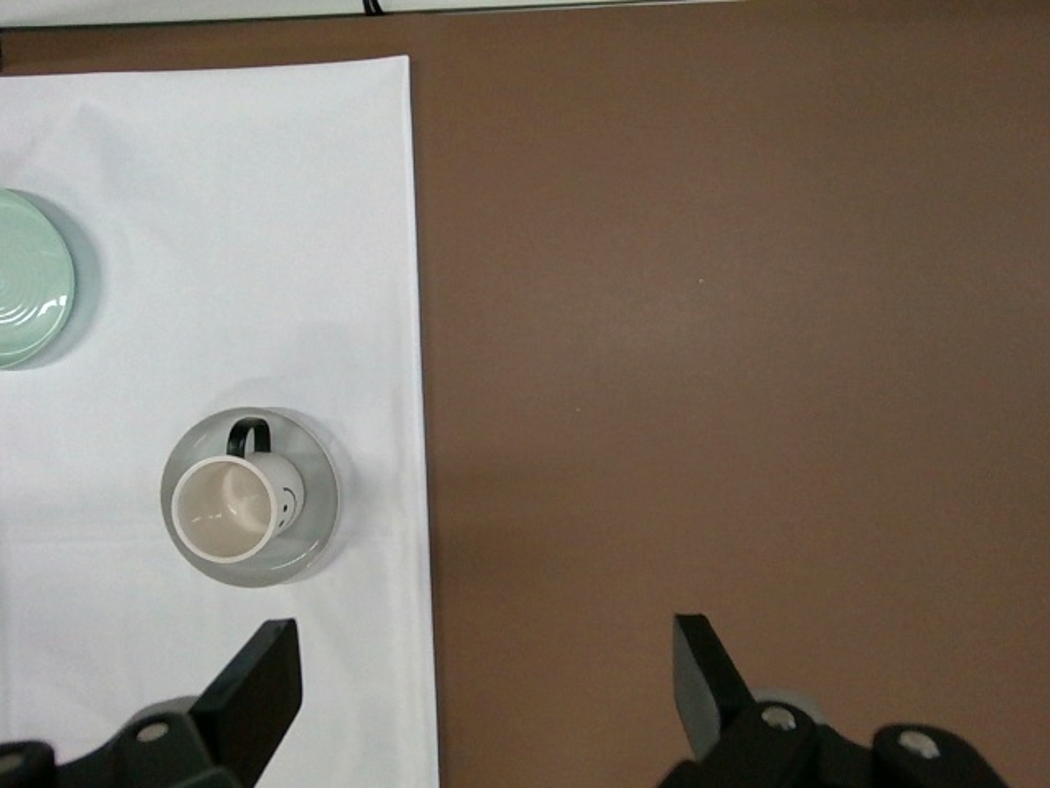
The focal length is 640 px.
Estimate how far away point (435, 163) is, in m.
0.633
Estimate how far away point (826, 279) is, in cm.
62.3
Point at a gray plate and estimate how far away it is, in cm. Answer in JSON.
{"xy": [314, 490], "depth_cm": 64.3}
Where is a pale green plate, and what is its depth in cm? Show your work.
Location: (25, 304)
Edges: (38, 209), (38, 352)
Size in the image = 352 - 209 = 143 px
True size: about 14.4 cm
Depth = focal length * true size / size in the image = 640 * 14.4 / 143 = 64.4 cm
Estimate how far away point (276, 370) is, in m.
0.647
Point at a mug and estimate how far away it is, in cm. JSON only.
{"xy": [222, 506], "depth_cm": 64.0}
